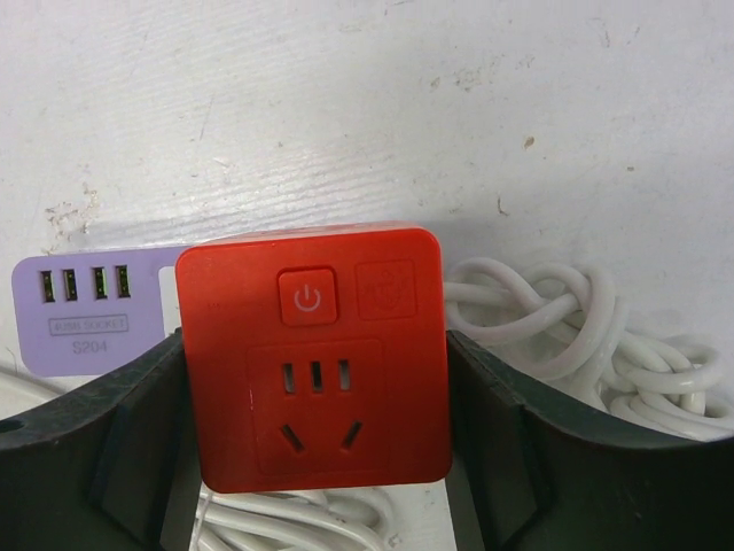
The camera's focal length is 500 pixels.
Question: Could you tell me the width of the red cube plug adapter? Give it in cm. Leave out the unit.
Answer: 5.7

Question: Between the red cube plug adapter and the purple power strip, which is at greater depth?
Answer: purple power strip

